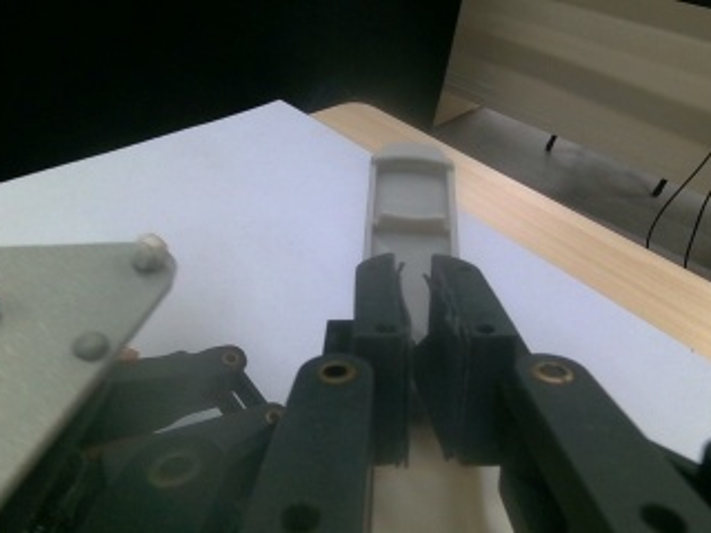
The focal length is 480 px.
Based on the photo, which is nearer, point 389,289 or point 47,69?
point 389,289

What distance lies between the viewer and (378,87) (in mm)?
1049

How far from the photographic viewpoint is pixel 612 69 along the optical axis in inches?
46.04

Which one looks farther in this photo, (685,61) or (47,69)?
(685,61)

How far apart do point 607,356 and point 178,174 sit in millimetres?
315

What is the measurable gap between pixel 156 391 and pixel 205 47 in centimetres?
68.9

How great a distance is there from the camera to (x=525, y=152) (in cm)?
181.8

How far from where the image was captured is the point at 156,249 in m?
0.08

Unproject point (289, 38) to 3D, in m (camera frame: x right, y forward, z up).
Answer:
(-0.108, 0.804, 0.379)

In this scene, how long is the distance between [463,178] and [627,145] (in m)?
1.05

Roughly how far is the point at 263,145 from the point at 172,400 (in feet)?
1.03

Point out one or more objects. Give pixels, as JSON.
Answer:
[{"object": "flat grey plastic handle", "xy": [412, 200]}]

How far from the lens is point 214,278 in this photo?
287mm

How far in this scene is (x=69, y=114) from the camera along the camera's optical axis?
60.3cm

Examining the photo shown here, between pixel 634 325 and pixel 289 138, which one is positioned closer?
pixel 634 325

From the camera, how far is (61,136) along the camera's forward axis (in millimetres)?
606

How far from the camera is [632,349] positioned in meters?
0.26

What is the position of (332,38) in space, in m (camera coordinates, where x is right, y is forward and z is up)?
(-0.042, 0.876, 0.414)
